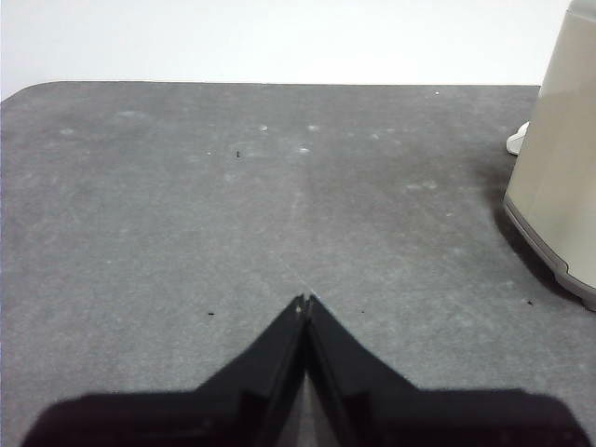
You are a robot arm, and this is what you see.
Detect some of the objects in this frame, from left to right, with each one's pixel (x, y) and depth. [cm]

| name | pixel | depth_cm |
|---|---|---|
| white plastic object | [514, 142] | 49.8 |
| beige plastic container | [550, 195] | 29.9 |

